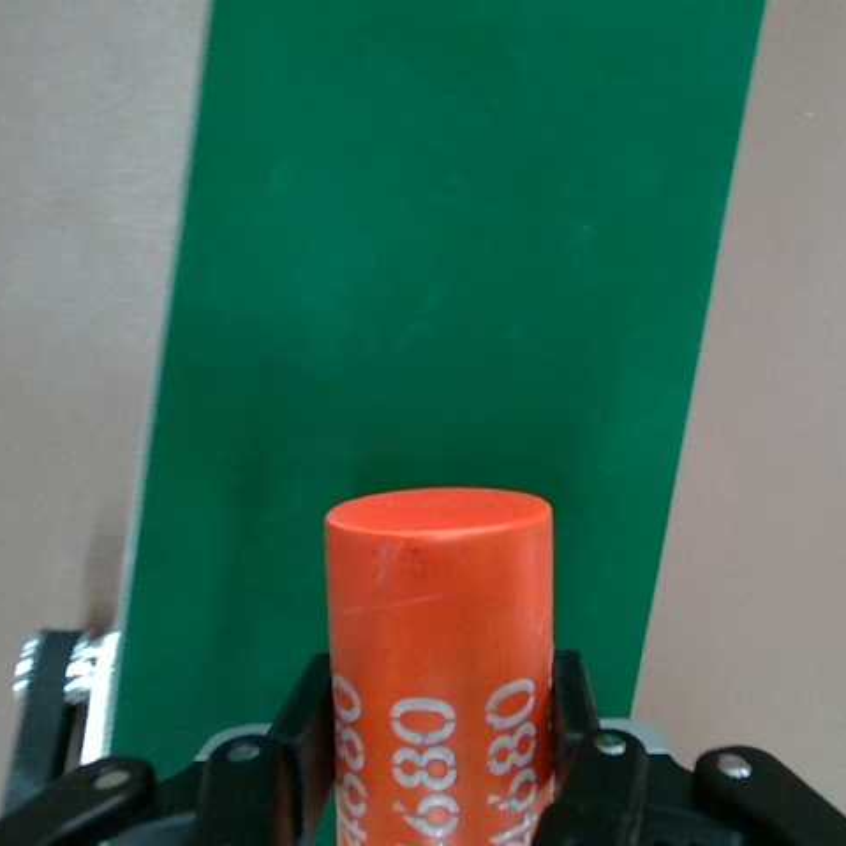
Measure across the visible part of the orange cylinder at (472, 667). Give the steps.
True size ≈ 4.1 cm
Opposite edges: (332, 667), (549, 667)
Size in pixels = 549 - 332 = 217 px
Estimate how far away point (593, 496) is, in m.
0.20
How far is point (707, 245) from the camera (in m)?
0.20
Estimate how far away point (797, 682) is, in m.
0.33
